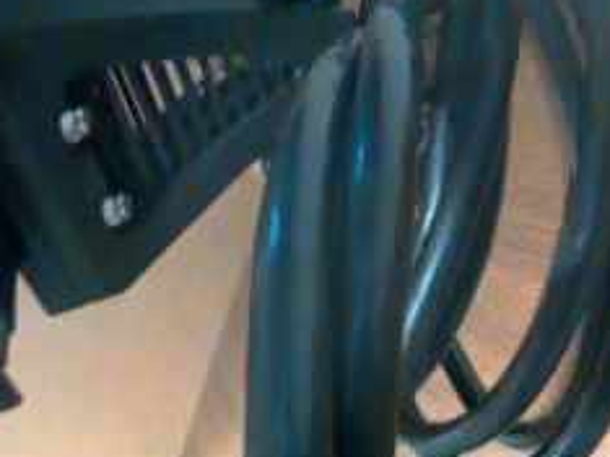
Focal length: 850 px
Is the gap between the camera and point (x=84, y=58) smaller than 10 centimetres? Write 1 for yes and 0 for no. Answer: 0
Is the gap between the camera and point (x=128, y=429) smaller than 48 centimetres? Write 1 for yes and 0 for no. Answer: 0
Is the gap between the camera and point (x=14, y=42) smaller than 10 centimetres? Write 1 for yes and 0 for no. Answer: 0
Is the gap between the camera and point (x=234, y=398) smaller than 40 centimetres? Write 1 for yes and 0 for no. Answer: 0
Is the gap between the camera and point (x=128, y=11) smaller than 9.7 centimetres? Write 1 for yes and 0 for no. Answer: 0
